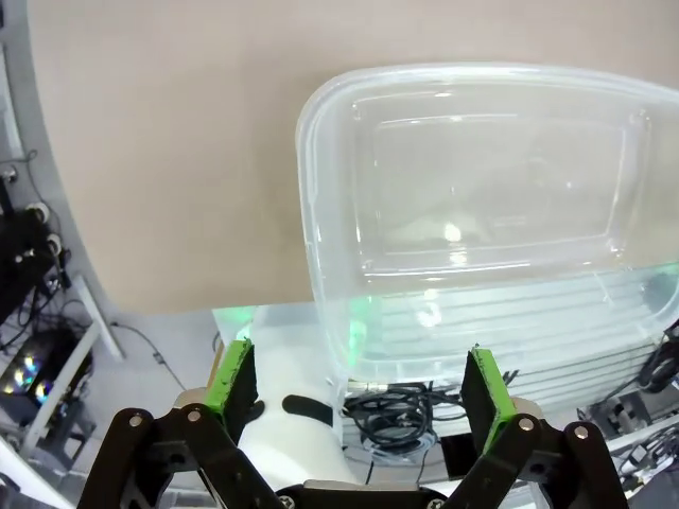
Question: camera distance: the spot at (641, 237) less than the spot at (262, 23)? Yes or no?
Answer: no

Question: How far from the camera would you say the spot at (45, 308) is (inches)?
Answer: 56.8 inches

Question: Compute the norm of the vector from the spot at (65, 408) to the spot at (469, 188). (Unit: inches)
Answer: 78.3 inches

Question: Give me the difference in range between the spot at (469, 188) and the spot at (523, 437), the first being farther. (Unit: inches)
Answer: 8.3 inches

Question: depth of the spot at (166, 224)
(Unit: inches)
Answer: 12.3 inches

Question: Let me know the depth of the spot at (65, 408). (Unit: inches)
Answer: 56.3 inches

